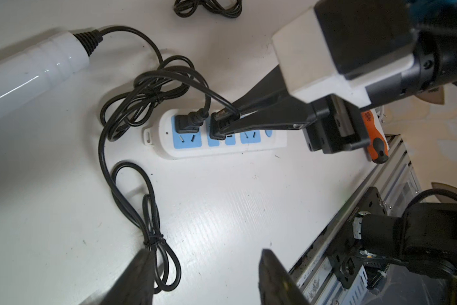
1. Tell me the along-axis distance from the gripper's tips to the power strip at [199, 152].
(1) 0.270 m
(2) 0.146 m
2
2. How far in the gripper's pointing direction does the seated plug at [185, 122] lie beyond the fingertips?
(1) 0.148 m
(2) 0.071 m
(3) 0.637 m
(4) 0.307 m
1
3. Is the gap between the fingertips and the black plug at [218, 126] smaller than 0.092 m?
(1) Yes
(2) No
2
